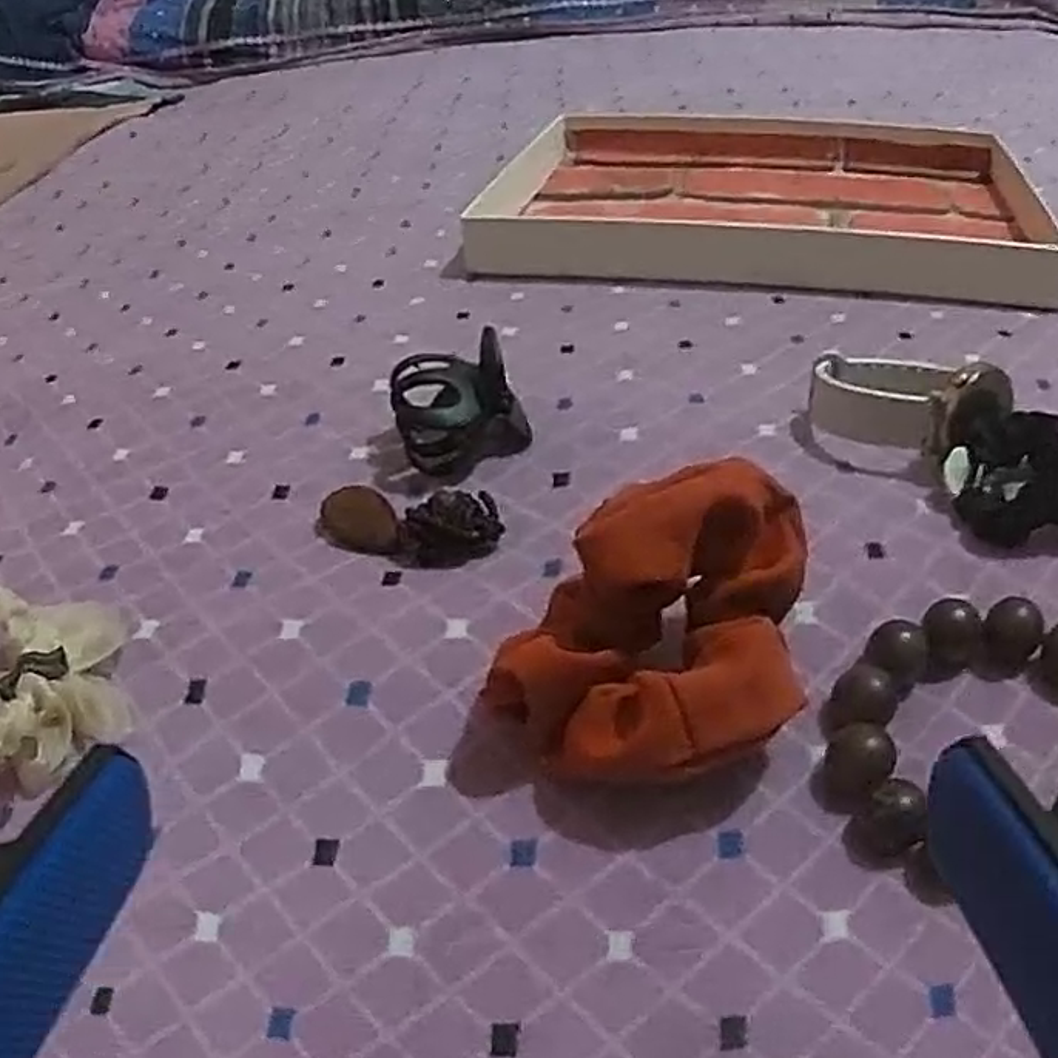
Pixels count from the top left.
the orange scrunchie at pixel [714, 535] how wide
[centimeters] No need to be exact. Digits only.

7

Quick question, how long is the orange scrunchie at pixel [714, 535] in centimeters? No need to be exact. Digits only.

10

